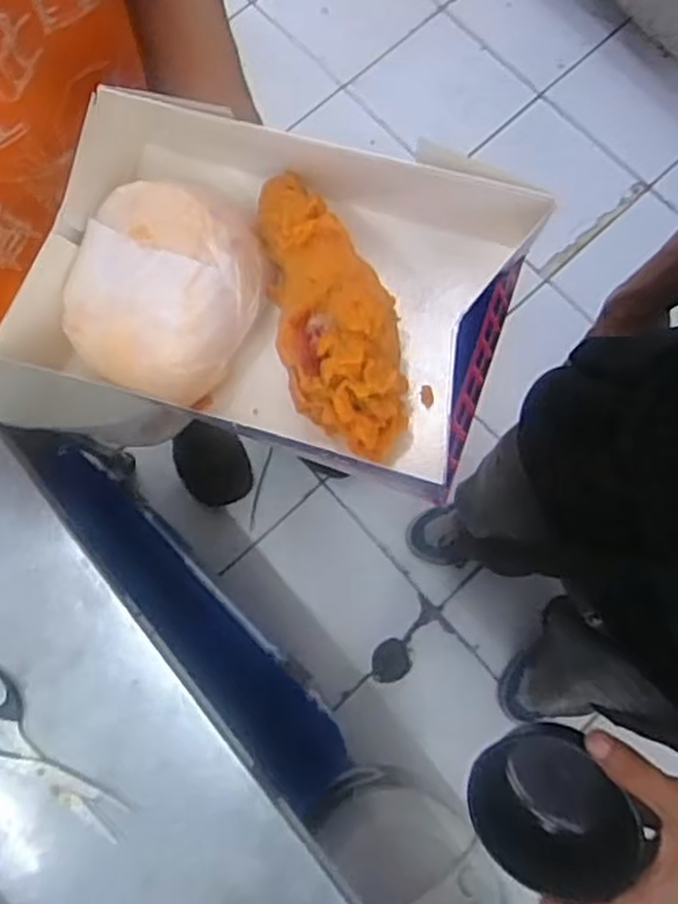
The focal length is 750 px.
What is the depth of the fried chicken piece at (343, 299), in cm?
28.2
